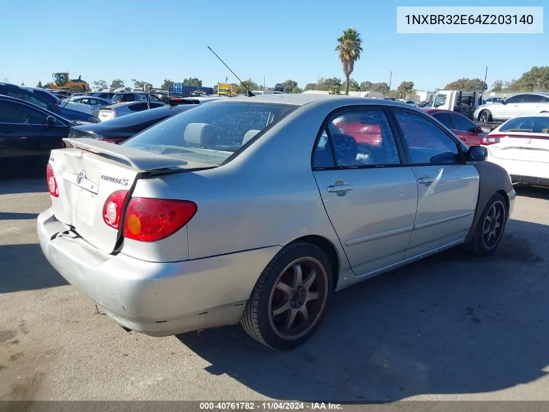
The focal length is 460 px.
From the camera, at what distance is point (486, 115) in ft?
76.6

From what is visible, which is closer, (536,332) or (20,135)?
(536,332)

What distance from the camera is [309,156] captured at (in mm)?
2945

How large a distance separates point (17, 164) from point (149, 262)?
6.76 meters

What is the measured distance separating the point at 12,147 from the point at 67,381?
6.28m

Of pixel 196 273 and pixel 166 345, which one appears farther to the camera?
pixel 166 345

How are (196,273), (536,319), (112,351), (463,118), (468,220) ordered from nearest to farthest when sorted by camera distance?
(196,273)
(112,351)
(536,319)
(468,220)
(463,118)

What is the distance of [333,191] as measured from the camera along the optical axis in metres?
3.00

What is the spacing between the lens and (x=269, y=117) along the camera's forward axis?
314 cm

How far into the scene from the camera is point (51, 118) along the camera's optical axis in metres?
8.08

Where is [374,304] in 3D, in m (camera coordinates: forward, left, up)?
(3.70, -0.81, -0.80)

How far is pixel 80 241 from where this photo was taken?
2.76 metres

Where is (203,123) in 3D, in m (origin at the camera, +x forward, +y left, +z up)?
(3.41, 0.53, 0.62)

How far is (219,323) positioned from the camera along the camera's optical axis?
8.61 ft

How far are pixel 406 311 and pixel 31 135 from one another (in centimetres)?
702

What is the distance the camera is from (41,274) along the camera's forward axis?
4.00 meters

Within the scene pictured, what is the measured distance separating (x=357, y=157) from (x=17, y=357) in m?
2.60

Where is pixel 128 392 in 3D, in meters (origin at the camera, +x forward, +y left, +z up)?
(2.53, 0.81, -1.03)

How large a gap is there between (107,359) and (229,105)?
6.65 ft

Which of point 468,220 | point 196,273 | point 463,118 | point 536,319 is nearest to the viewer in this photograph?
point 196,273

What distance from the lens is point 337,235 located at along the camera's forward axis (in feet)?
10.0

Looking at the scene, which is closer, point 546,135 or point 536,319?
point 536,319

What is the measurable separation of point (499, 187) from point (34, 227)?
5154mm
